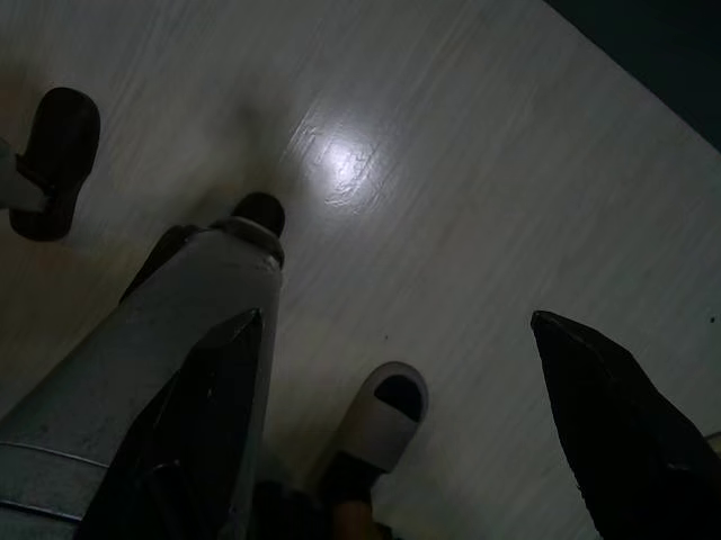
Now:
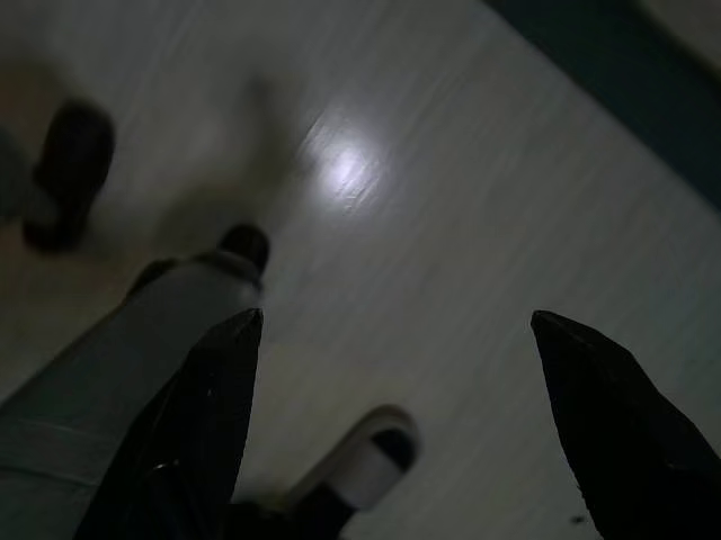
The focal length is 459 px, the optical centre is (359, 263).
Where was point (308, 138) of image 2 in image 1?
[299, 131]
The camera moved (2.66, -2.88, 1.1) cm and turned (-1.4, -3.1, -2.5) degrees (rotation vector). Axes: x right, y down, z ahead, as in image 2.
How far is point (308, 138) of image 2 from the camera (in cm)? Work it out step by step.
In image 1: (299, 131)
Lens distortion: small
Without the rotation = (299, 131) rotated by (1.4, 3.1, 2.5) degrees = (330, 118)
Shift in x = 330 - 308 = 22 px
Pixels from centre = 330 - 359 = -29 px
Depth = (focal length * move right - pixels from centre * move ahead) / shift = (459 * 2.66 - (-29) * 1.1) / 22 = (1220.94 - (-31.9)) / 22 = 1252.84 / 22 = 56.9 cm
